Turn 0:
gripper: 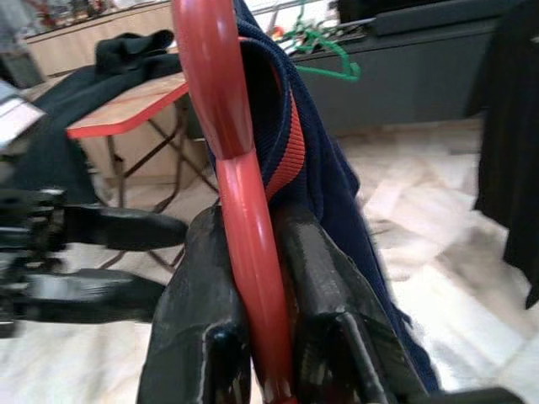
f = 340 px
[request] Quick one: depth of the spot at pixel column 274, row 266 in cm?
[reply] approximately 6.1 centimeters
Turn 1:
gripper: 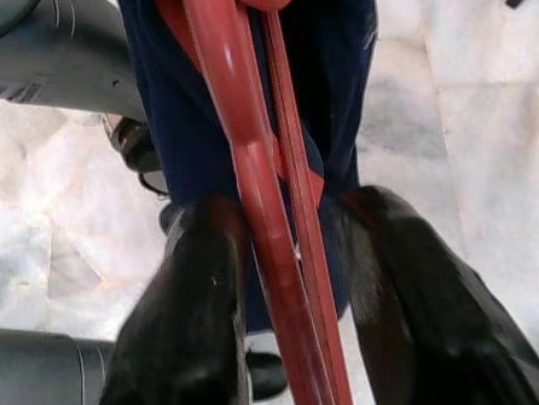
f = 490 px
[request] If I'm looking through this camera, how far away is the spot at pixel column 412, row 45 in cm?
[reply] approximately 85.2 centimeters
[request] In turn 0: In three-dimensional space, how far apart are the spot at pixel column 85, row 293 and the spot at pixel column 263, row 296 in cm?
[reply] approximately 11.6 centimeters
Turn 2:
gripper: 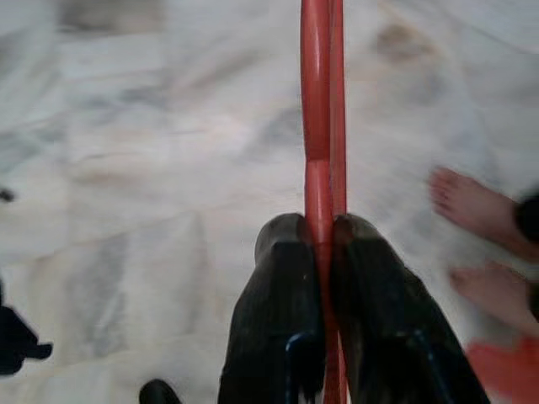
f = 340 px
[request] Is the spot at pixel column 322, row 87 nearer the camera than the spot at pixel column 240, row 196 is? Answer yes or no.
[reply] yes
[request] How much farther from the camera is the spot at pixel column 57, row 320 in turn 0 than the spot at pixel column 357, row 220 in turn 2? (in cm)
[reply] 6.5 centimeters
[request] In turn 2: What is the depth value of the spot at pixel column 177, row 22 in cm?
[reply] approximately 76.8 centimeters
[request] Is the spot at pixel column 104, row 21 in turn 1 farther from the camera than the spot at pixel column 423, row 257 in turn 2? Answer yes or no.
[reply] no
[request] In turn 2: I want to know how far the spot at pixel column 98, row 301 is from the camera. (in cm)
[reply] approximately 62.2 centimeters
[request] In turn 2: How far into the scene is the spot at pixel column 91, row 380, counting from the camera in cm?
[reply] approximately 58.4 centimeters
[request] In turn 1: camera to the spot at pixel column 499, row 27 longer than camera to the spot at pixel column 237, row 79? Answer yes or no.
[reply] yes
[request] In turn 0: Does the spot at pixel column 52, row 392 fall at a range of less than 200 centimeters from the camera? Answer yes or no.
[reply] yes
